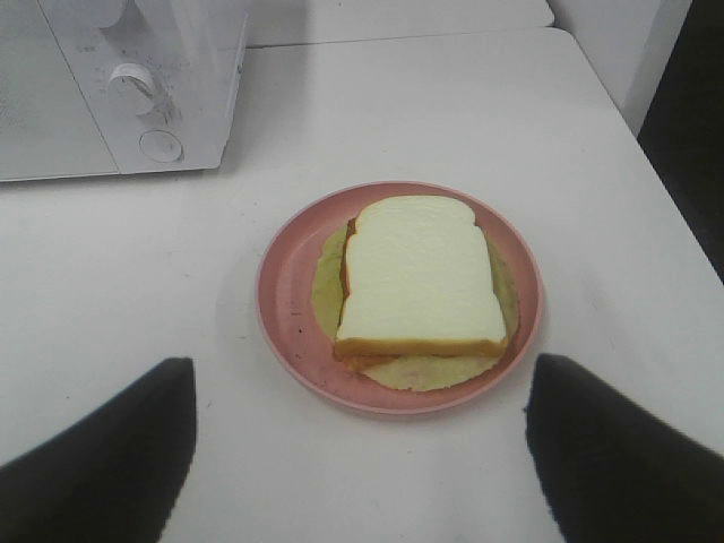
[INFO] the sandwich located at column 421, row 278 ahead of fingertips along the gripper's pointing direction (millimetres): 255
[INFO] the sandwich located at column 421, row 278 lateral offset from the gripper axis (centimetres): right 4.6
